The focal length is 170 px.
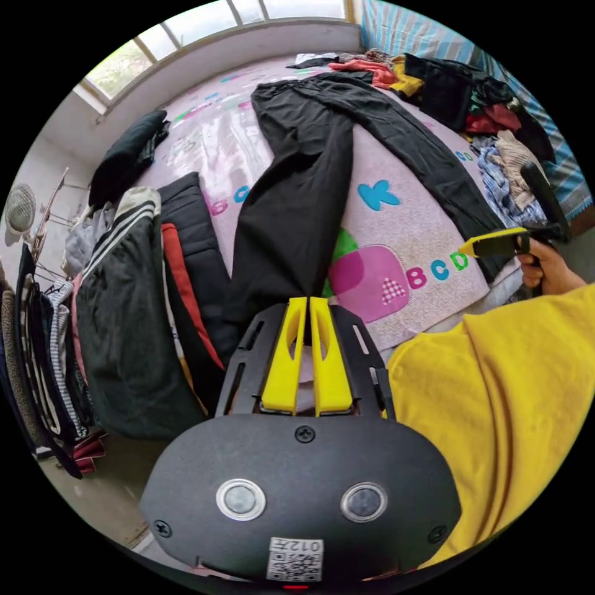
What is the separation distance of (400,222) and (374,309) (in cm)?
19.8

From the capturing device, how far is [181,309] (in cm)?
24.8

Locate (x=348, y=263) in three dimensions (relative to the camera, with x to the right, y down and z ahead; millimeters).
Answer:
(89, -74, 313)

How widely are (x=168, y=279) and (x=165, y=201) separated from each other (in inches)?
10.95

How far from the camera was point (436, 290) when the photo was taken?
0.288m

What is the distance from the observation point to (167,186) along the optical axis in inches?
13.41

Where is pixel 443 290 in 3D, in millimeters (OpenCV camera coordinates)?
(293, -25, 286)

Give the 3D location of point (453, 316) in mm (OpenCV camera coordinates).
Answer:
(321, 29, 279)

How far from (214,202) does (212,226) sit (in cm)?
7.8

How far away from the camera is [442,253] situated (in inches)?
11.56

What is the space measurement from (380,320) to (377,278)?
77mm

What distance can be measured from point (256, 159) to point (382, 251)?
0.389m

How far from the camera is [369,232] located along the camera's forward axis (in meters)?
0.315

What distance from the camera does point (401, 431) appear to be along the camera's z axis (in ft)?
0.145

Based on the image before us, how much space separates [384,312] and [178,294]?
0.364m

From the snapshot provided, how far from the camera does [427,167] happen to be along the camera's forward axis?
1.015 feet

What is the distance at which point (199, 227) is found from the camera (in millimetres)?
321

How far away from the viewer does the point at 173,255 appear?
0.276 meters

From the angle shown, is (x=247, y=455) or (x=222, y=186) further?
(x=222, y=186)

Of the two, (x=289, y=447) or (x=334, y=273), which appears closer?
(x=289, y=447)

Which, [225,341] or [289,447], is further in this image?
[225,341]
